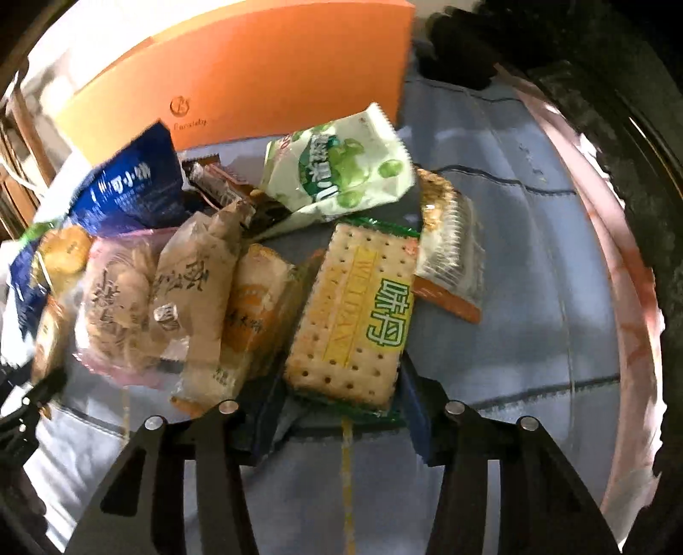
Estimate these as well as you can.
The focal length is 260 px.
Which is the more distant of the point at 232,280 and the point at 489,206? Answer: the point at 489,206
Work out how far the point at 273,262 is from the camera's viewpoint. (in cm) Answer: roughly 12.0 cm
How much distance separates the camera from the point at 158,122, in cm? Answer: roughly 7.5 cm
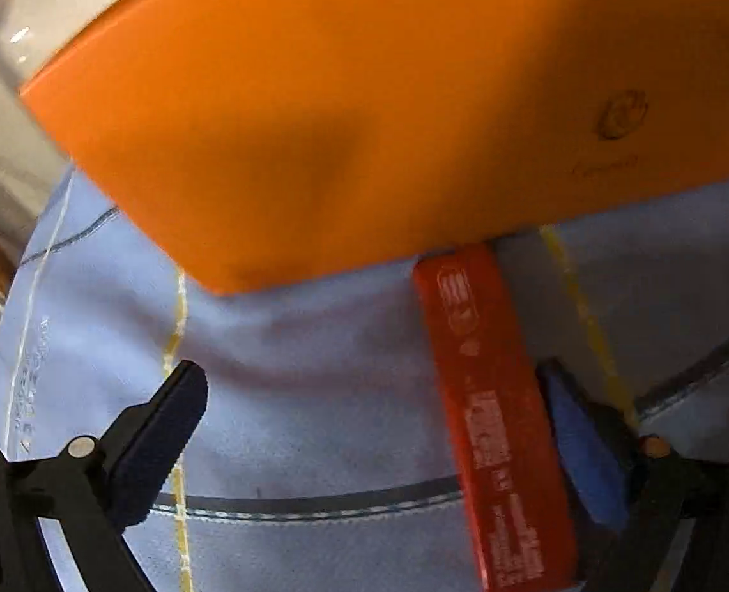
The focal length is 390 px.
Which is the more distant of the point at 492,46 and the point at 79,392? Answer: the point at 79,392
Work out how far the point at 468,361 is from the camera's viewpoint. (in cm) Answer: roughly 12.4 cm
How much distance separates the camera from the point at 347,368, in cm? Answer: roughly 15.0 cm
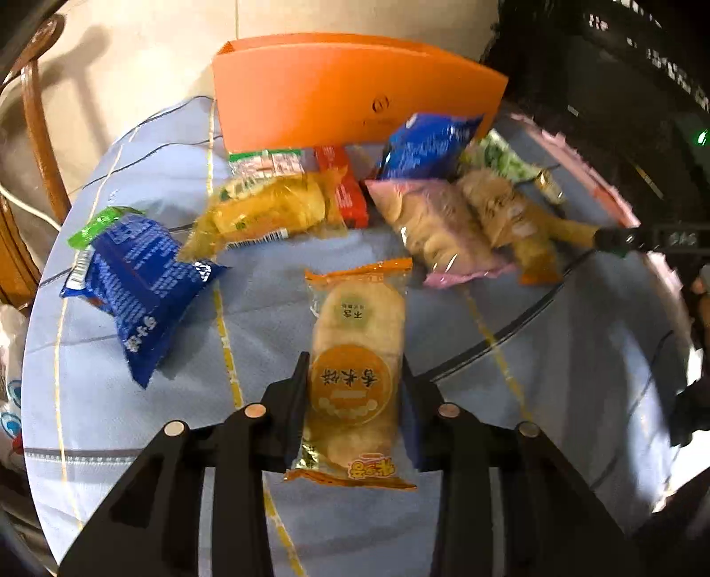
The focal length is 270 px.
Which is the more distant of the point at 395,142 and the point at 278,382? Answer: the point at 395,142
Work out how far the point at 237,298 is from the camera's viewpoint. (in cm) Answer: roughly 15.5 cm
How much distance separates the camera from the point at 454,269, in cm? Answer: roughly 15.6 cm
